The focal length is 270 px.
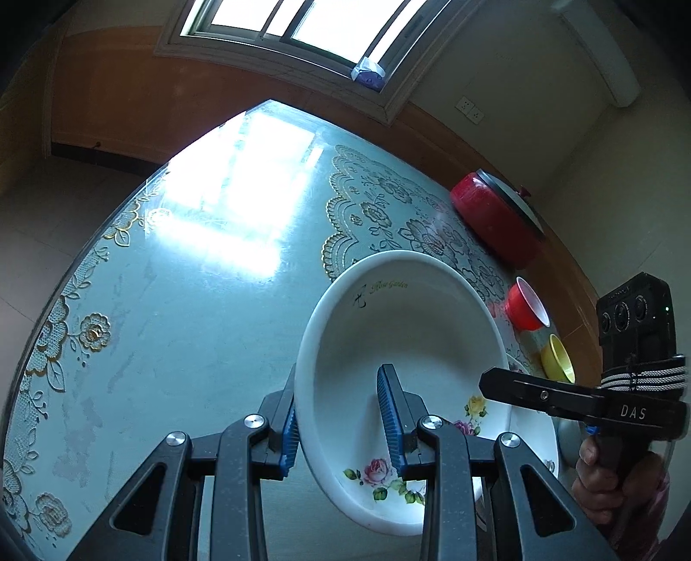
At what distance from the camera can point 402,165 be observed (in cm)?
70.6

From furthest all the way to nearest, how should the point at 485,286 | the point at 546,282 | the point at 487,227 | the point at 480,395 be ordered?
1. the point at 546,282
2. the point at 487,227
3. the point at 485,286
4. the point at 480,395

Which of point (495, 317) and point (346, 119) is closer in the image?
point (495, 317)

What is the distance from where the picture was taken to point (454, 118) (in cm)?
106.7

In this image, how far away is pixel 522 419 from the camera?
25.0 cm

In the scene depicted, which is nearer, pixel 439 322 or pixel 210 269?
pixel 439 322

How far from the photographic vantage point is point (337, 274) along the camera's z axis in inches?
10.30

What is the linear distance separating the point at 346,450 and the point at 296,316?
124 millimetres

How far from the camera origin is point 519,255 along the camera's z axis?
1.968 ft

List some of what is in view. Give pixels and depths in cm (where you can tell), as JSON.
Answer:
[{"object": "lace-patterned table", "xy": [194, 302]}, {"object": "rose-printed white bowl", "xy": [402, 345], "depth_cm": 14.6}]

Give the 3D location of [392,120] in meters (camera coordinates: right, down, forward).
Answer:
(0.243, -0.913, 1.102)

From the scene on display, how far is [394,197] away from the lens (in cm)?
47.8

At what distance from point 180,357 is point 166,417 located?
0.04 metres

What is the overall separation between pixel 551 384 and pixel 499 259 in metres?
0.64

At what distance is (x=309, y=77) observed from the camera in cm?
93.5

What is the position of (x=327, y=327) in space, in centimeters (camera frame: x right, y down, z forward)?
(-0.7, 1.0, 10.3)

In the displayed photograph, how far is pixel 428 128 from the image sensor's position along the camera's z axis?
112.9cm

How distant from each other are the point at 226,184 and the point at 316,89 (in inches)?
45.40
